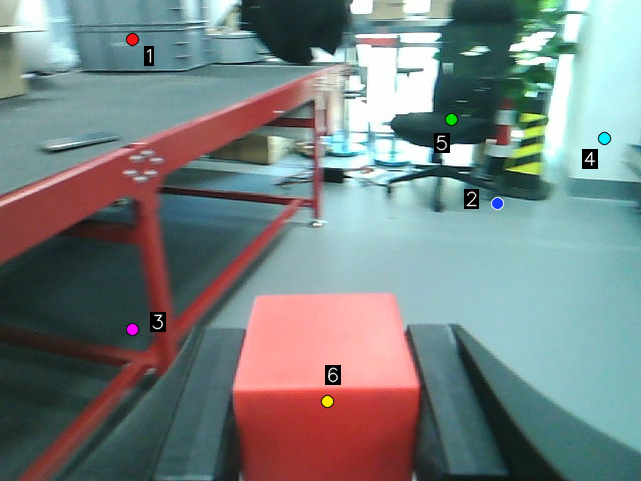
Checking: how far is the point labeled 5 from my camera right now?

2.73 meters.

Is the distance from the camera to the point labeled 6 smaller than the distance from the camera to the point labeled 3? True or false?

True.

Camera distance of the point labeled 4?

2.68 meters.

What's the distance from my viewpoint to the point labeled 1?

2.29 meters.

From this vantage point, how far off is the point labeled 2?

2.77 meters.

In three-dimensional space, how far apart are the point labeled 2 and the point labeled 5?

0.54 meters.

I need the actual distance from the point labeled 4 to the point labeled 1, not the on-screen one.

2.46 meters.

